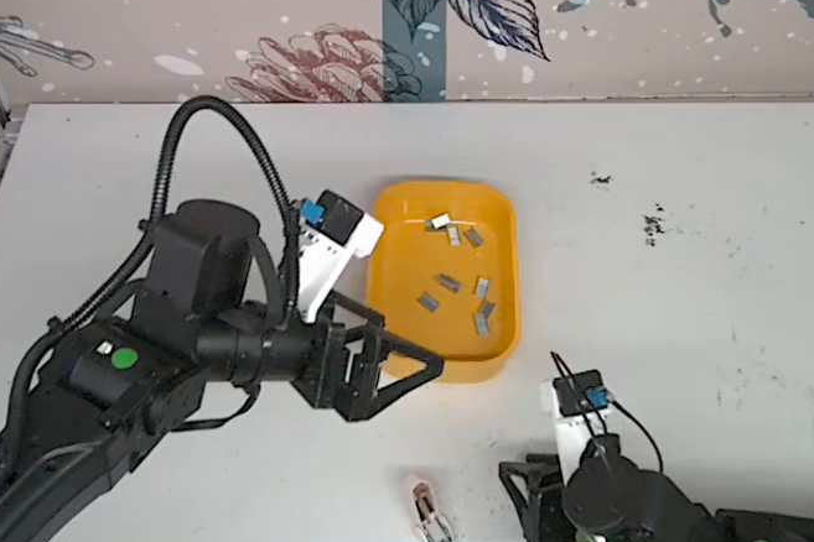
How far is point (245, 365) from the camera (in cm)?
62.9
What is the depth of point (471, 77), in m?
1.251
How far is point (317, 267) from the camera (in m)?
0.658
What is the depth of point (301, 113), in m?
1.248
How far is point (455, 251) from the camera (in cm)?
108.3
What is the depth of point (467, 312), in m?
1.031
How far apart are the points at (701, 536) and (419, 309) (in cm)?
47.5
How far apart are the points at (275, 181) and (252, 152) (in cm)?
2.7
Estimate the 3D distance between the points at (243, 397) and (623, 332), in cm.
51.3
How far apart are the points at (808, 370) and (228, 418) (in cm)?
66.2
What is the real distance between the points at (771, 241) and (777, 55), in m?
0.282
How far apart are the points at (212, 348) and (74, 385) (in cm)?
10.4
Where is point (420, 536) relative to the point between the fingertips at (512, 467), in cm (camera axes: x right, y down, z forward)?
-7.8, 8.2, 5.4
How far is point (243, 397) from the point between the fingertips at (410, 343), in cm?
14.1
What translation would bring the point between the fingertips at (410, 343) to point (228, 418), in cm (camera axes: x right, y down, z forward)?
-13.3, 4.1, -7.3
